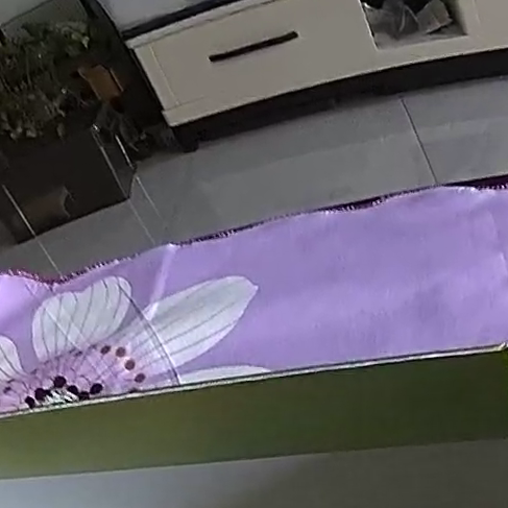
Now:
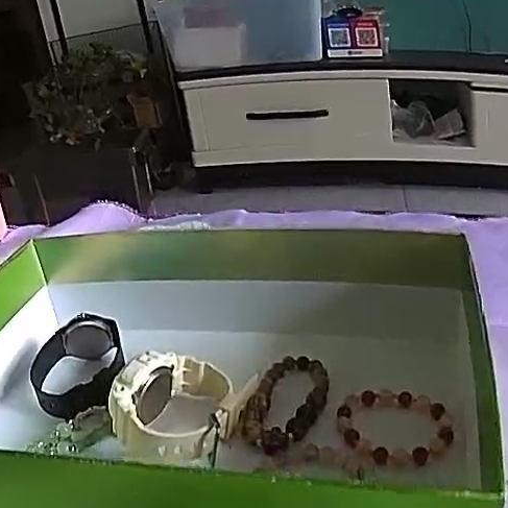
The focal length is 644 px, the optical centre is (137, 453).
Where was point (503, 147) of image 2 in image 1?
[498, 28]
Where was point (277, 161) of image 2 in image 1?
[257, 99]
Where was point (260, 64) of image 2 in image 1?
out of view
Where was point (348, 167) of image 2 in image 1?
[336, 87]
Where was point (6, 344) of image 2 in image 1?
out of view
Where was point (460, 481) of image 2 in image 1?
out of view
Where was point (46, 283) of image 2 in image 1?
out of view
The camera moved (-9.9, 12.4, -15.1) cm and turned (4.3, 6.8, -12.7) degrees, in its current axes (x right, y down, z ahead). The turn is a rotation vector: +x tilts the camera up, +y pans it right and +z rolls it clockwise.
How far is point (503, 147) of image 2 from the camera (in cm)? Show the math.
In image 1: (498, 28)
Lens distortion: too large to triangulate
Depth by eye ≈ 147.4 cm
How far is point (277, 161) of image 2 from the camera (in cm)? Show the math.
In image 1: (257, 99)
Lens distortion: too large to triangulate
Depth by eye ≈ 174.0 cm
